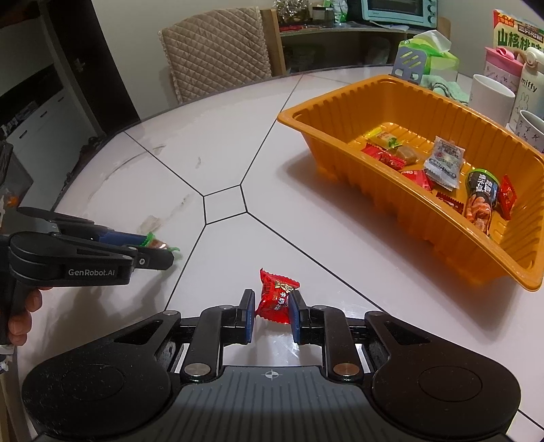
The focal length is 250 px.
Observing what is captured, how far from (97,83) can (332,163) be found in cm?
306.3

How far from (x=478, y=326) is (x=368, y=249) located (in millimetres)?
124

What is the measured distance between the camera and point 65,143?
184.4 centimetres

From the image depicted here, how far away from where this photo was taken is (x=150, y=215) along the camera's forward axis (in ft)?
0.94

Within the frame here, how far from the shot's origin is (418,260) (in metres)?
0.19

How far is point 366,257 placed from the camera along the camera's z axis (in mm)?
206

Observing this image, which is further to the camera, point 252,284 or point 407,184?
point 252,284

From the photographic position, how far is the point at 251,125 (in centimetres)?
37.0

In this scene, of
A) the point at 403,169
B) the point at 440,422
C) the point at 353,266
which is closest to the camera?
the point at 440,422

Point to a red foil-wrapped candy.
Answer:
(276, 295)

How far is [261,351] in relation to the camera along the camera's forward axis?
175 millimetres

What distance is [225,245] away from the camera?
23.9 cm

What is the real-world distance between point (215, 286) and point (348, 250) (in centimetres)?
11.9

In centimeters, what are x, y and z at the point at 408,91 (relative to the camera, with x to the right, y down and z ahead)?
(19.0, -19.9, 27.4)

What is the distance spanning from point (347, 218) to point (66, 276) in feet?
0.76

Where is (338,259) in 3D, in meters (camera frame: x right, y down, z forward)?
(0.057, 0.021, 0.210)

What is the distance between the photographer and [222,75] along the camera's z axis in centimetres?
93.4

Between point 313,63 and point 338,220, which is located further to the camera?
point 313,63

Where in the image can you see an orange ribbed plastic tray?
(340, 159)
